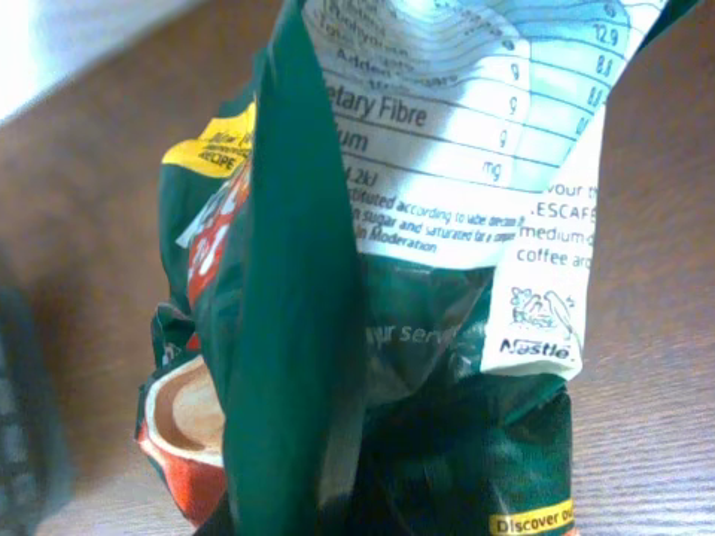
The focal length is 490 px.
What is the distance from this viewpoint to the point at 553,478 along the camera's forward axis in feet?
0.25

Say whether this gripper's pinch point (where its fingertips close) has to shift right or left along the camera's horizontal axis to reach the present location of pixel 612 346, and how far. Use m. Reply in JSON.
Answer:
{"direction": "right", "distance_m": 0.149}

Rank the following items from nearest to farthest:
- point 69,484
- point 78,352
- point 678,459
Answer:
1. point 69,484
2. point 678,459
3. point 78,352

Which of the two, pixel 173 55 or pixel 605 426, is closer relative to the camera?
pixel 605 426

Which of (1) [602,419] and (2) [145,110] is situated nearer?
(1) [602,419]

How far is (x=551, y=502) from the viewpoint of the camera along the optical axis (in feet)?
0.24

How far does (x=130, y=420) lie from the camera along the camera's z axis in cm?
35.6

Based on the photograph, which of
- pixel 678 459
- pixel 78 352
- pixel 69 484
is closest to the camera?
pixel 69 484

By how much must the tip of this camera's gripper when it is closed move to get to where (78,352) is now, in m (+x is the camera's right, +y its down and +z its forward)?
(-0.217, 0.034, 0.277)

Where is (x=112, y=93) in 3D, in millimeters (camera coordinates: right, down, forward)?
(-198, -142, 371)

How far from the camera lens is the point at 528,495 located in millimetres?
80

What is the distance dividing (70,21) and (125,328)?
22.9 cm

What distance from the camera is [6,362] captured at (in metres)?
0.35

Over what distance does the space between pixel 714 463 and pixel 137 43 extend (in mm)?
464

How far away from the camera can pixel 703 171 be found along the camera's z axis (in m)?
0.27

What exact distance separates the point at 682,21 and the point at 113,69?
1.263ft

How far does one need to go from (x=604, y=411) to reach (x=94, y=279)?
365mm

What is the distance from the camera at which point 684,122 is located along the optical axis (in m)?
0.28

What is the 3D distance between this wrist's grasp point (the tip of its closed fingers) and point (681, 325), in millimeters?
253

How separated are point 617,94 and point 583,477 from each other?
215 millimetres

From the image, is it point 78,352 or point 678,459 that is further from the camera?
point 78,352

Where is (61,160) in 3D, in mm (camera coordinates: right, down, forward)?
(-249, -91, 382)

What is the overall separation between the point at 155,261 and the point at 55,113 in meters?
0.17

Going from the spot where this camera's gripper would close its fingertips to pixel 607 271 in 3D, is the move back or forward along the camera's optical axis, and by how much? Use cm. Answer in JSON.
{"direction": "forward", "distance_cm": 18.7}

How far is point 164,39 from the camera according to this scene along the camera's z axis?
35.9 centimetres

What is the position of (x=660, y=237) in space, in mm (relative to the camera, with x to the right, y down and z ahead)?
(162, -16, 276)

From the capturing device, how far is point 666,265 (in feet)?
0.90
